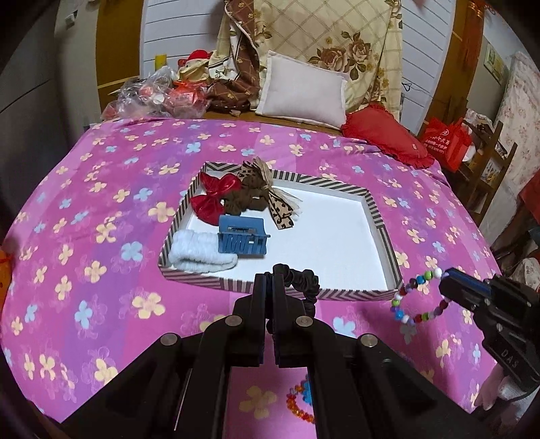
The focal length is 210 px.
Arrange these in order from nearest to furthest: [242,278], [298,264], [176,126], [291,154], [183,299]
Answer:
[183,299]
[242,278]
[298,264]
[291,154]
[176,126]

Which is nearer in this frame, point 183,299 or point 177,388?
point 177,388

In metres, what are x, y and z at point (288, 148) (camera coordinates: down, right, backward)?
(-0.207, 0.048, -0.517)

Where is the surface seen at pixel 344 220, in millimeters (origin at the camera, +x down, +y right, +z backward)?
(-12, 135, -364)

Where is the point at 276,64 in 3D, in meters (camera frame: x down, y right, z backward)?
(-0.760, 0.030, -0.755)

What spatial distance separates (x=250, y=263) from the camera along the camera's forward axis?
0.279 meters

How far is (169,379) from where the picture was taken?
0.156 ft

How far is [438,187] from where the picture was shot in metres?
0.584

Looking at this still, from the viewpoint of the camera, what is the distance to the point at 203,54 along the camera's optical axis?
0.705 m

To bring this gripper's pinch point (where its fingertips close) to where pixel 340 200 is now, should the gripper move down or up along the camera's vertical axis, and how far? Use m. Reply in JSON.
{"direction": "up", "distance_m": 0.089}

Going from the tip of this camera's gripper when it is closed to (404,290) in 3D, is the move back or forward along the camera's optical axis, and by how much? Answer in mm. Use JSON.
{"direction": "forward", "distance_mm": 33}

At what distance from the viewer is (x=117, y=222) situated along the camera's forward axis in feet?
0.936

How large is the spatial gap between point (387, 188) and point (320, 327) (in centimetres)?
52.2

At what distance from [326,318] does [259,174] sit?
0.252 metres

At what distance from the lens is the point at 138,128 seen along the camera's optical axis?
1.746ft

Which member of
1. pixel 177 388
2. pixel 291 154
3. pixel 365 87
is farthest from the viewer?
pixel 365 87

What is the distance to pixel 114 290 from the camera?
0.213 metres

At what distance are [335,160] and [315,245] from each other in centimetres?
30.0

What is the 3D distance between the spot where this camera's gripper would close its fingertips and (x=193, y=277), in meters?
0.130

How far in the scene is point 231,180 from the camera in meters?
0.351

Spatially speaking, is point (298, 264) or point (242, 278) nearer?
point (242, 278)

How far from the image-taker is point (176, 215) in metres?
0.269

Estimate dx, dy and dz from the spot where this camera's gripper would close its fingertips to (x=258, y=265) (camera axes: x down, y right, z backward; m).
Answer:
(0.018, -0.016, -0.148)

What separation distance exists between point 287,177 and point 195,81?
2.438 feet

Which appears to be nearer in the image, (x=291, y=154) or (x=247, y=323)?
(x=247, y=323)

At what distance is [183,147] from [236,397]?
522mm

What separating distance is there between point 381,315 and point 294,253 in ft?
0.529
